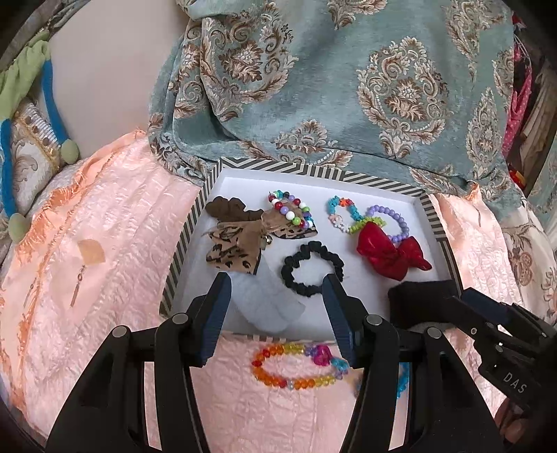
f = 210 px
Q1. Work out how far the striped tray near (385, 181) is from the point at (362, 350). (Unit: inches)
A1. 11.3 in

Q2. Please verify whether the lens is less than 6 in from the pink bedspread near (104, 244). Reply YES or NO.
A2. NO

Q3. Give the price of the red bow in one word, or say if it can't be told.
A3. Unknown

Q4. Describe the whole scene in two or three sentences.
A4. A white tray with a striped rim sits on pink patterned fabric, holding hair accessories such as beaded bands, a red bow and a black scrunchie. More colourful beaded bands lie on the fabric in front of it, and a blue-grey cloth with an ornate brown pattern is behind it. Black gripper parts reach in from the bottom and right.

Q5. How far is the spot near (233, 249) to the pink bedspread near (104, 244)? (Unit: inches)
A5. 8.1 in

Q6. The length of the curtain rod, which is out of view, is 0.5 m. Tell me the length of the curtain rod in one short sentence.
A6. The curtain rod is 0.5 m long.

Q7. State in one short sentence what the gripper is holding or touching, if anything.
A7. The gripper isn't holding anything.

